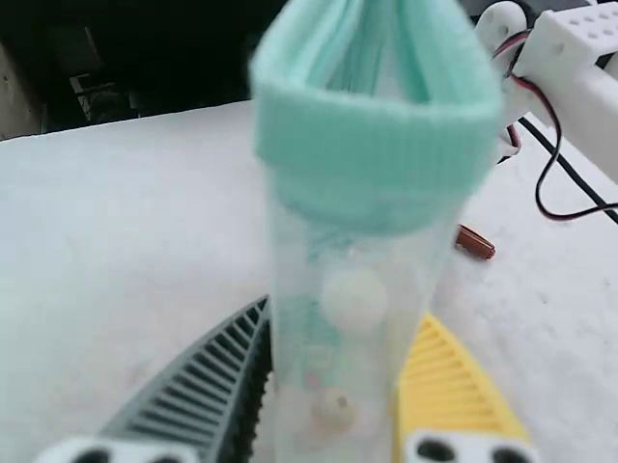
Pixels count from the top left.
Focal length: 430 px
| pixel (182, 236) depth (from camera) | 33.5 centimeters |
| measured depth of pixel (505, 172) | 36.8 centimeters |
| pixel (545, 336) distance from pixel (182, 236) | 25.5 centimeters |
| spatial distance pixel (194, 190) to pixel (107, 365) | 16.0 centimeters |
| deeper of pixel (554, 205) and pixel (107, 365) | pixel (554, 205) |
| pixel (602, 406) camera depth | 22.9 centimeters |
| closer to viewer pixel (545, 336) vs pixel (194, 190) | pixel (545, 336) |
